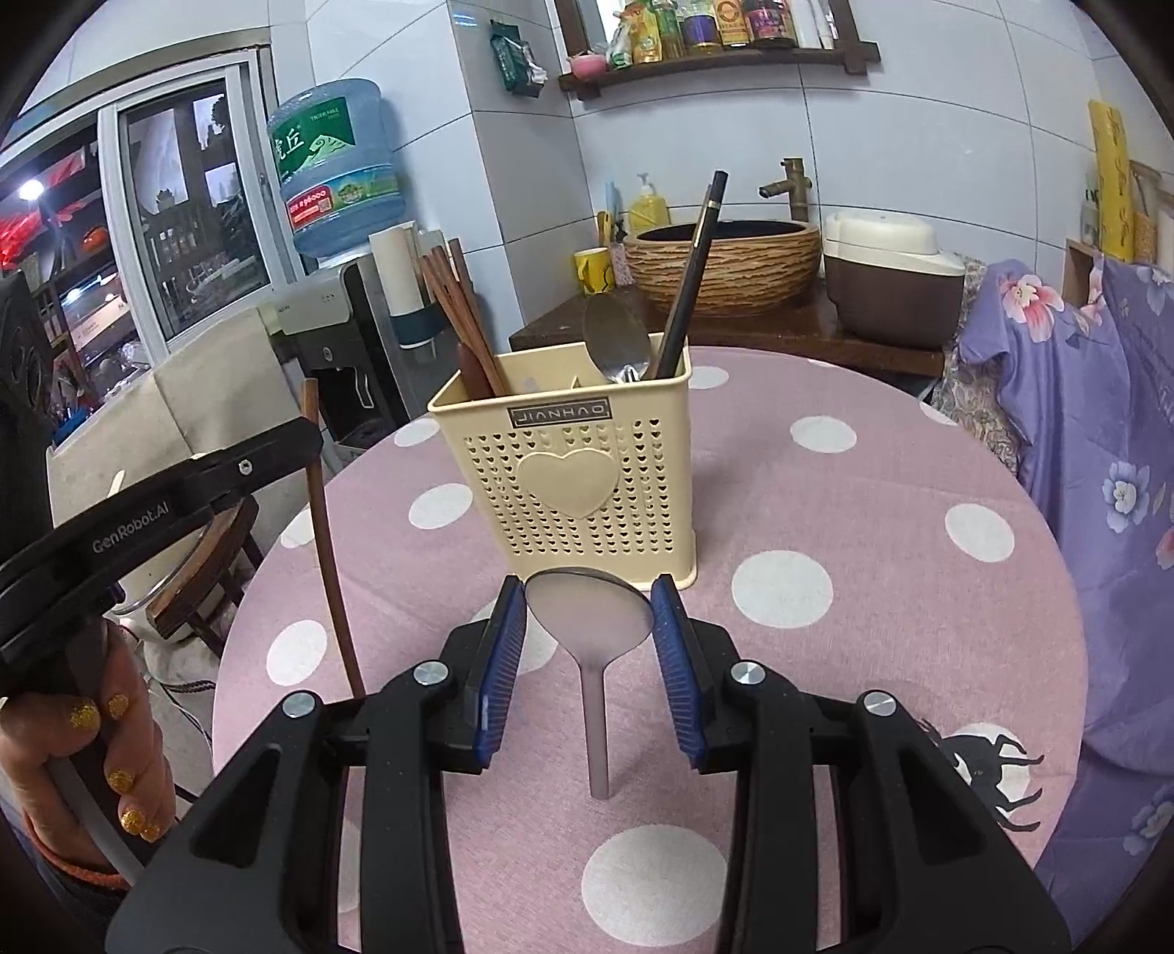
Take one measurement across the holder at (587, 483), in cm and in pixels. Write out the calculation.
True size ≈ 13.1 cm
Opposite edges: (460, 469), (689, 464)
Size in pixels = √((689 − 460)² + (469 − 464)²) = 229 px
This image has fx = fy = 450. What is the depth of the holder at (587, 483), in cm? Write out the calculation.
Depth = focal length × true size / size in pixels = 450 × 13.1 / 229 = 25.7 cm
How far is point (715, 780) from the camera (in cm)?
18.4
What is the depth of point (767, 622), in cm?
25.6
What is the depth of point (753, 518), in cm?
33.4
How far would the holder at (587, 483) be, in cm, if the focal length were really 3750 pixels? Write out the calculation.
Depth = focal length × true size / size in pixels = 3750 × 13.1 / 229 = 214.5 cm
